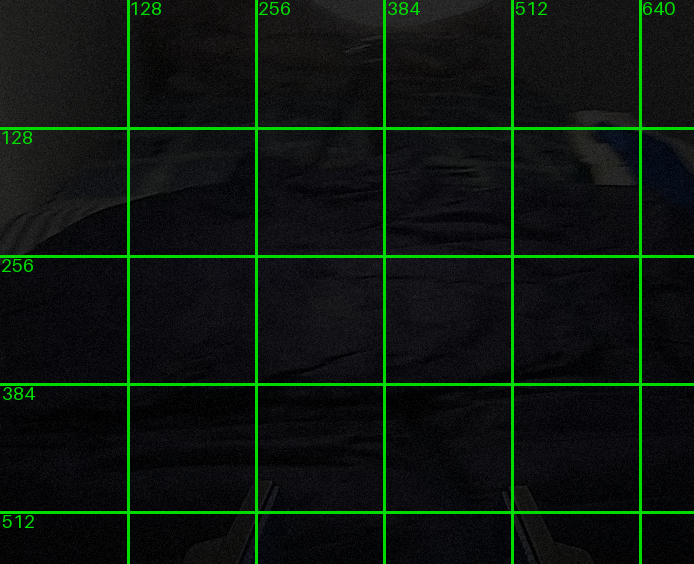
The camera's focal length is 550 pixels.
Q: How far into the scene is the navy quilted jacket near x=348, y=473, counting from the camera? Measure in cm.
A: Its depth is about 30.8 centimeters.
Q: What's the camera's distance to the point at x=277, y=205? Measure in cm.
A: About 59.2 centimeters from the camera.
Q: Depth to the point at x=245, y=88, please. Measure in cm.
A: It's 120.2 centimeters away.
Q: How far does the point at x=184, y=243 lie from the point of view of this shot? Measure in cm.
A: Approximately 52.1 centimeters.
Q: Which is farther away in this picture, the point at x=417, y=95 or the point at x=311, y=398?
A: It's the point at x=417, y=95.
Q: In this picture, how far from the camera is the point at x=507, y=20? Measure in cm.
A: It's 157.8 centimeters away.
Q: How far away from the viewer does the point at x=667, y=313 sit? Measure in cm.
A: I'd estimate 40.9 centimeters.
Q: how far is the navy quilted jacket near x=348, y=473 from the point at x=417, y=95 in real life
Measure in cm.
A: About 105.4 centimeters.
